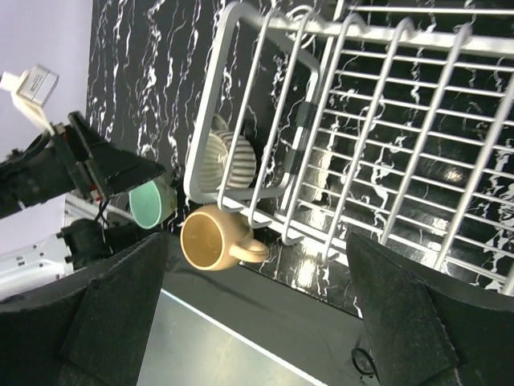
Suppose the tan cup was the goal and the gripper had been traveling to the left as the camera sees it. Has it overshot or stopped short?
stopped short
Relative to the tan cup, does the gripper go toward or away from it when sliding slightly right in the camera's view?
away from
